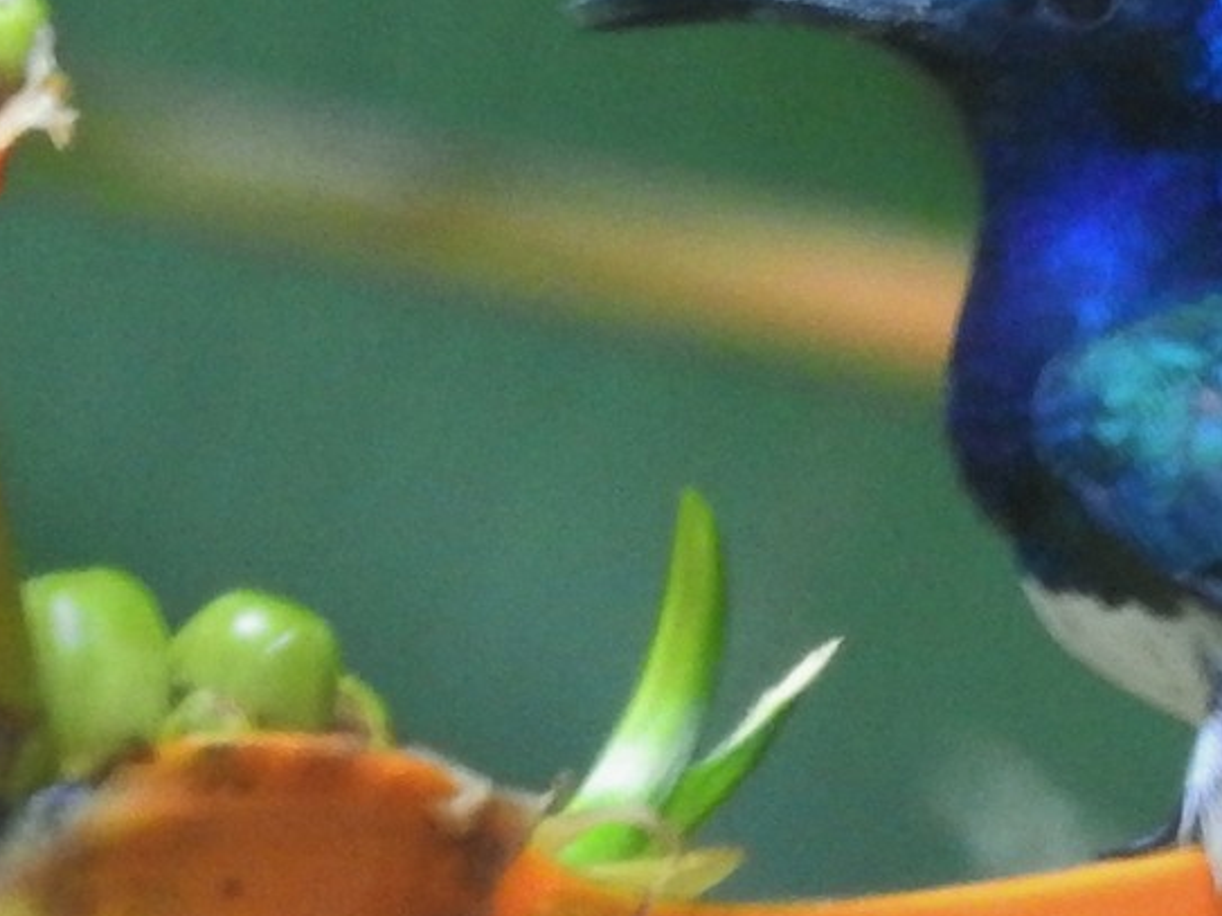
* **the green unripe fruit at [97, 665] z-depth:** 0.243 m.
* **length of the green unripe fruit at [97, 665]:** 0.010 m.
